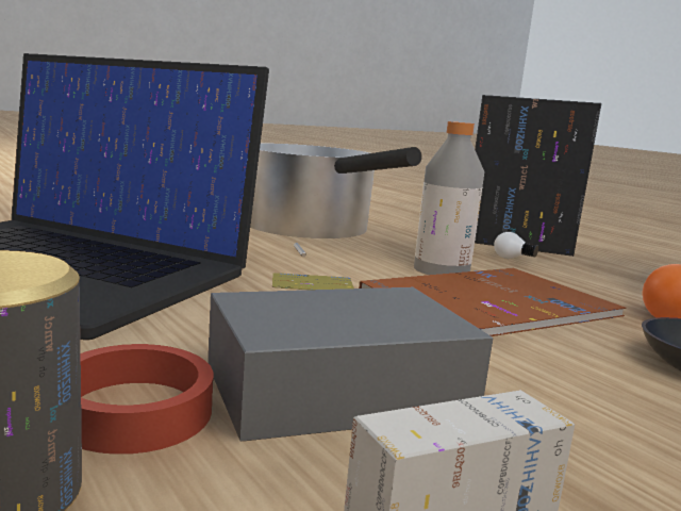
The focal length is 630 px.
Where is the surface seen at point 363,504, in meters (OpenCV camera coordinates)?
(0.008, 0.084, 0.212)

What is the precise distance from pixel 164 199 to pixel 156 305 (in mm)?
196

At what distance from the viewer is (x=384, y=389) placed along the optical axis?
376 mm

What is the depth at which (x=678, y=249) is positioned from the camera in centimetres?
103.7

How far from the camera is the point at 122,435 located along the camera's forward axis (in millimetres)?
324

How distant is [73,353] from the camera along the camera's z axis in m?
0.265

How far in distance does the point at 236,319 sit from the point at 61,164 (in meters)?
0.478

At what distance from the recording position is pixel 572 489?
339mm

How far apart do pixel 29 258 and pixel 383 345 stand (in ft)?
0.644

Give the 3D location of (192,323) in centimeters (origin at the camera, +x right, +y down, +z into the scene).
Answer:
(-12.5, 5.7, 52.1)

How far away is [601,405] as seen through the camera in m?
0.444

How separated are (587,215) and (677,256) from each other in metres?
0.348

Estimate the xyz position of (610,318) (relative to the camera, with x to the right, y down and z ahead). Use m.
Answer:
(0.268, 0.063, 0.641)

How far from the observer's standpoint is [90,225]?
28.85 inches

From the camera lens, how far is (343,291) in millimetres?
462

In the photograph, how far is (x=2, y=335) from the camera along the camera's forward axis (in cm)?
23.1

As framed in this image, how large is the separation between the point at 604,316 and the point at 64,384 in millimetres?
536
